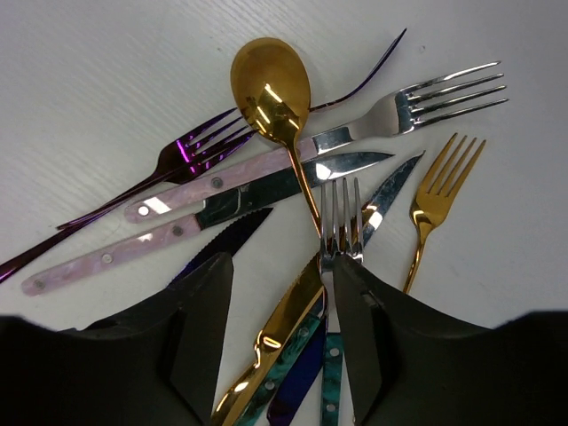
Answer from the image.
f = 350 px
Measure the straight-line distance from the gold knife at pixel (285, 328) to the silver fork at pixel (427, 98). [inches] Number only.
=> 6.3
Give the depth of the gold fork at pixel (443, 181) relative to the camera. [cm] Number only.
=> 20.4
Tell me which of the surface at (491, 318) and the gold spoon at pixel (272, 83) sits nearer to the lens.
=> gold spoon at pixel (272, 83)
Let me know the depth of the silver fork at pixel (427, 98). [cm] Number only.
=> 19.2
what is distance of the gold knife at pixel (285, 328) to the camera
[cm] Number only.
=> 22.2
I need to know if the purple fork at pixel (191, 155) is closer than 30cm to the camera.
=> Yes
